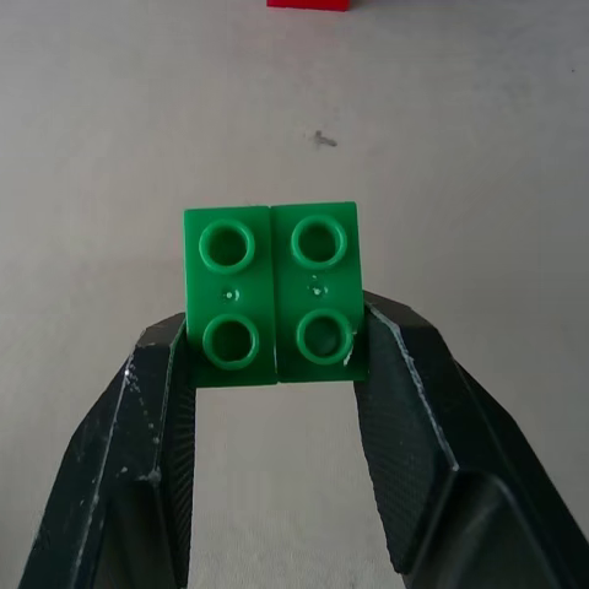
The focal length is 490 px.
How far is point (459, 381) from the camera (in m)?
0.066
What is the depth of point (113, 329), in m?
0.143
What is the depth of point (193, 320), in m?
0.088
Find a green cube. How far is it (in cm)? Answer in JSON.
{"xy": [231, 318], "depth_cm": 8.6}
